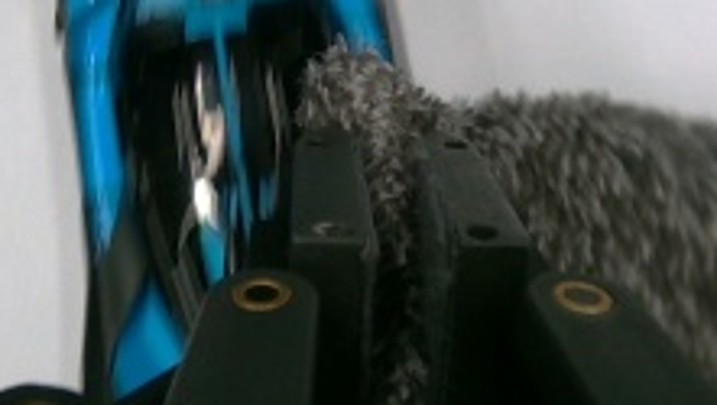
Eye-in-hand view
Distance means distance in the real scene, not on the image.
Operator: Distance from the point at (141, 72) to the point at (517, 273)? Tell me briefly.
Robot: Just about 88 mm.
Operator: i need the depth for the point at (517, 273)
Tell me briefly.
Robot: Maybe 74 mm.
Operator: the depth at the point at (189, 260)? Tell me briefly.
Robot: That's 116 mm.
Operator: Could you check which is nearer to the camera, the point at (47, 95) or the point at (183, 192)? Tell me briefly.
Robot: the point at (183, 192)
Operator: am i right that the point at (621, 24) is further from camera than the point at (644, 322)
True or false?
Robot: True
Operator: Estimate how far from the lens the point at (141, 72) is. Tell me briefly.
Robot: The point at (141, 72) sits about 132 mm away.
